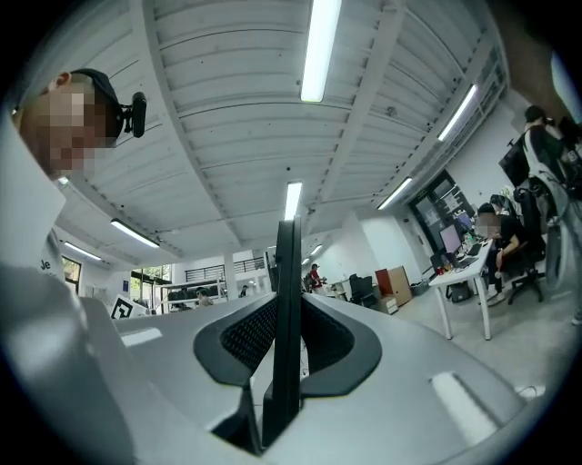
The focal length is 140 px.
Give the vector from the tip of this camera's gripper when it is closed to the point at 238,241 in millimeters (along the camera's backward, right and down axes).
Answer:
(-3422, -1406, 309)

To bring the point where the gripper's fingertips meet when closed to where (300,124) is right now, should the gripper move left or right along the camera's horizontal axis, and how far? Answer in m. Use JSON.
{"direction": "right", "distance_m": 0.117}

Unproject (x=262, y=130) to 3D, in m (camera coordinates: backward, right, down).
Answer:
(-1.405, -0.344, -1.151)

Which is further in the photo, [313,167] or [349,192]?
[349,192]

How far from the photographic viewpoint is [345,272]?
4495 mm

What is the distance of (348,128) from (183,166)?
7.400ft

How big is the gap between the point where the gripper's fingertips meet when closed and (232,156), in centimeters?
195.4

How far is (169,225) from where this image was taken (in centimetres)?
237.5

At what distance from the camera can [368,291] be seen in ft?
8.754

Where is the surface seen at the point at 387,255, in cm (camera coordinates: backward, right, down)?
(-318.2, 256.5, 74.9)

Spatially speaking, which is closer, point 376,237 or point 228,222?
point 228,222

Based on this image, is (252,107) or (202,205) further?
(202,205)

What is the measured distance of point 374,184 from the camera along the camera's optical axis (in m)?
3.014

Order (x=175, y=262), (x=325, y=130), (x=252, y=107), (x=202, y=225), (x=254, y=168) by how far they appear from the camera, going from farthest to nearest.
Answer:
1. (x=175, y=262)
2. (x=202, y=225)
3. (x=254, y=168)
4. (x=325, y=130)
5. (x=252, y=107)

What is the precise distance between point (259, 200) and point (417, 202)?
501.1 cm

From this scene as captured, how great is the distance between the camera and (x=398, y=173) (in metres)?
2.741

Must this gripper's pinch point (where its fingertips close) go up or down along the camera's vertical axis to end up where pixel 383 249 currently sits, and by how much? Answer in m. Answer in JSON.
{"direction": "down", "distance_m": 0.530}

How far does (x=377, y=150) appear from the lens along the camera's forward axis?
6.682ft

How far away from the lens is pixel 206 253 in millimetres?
3696

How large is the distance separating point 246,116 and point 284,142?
1.879 feet

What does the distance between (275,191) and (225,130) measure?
1.332 m

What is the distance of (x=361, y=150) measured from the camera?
6.535ft

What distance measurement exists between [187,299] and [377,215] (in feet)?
18.738

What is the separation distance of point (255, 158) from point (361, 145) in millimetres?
1693

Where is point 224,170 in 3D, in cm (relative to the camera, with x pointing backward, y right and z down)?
(-174.5, -95.1, -81.2)

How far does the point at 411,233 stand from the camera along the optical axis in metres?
3.569

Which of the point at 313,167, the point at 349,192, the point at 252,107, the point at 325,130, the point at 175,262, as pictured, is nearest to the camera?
the point at 252,107
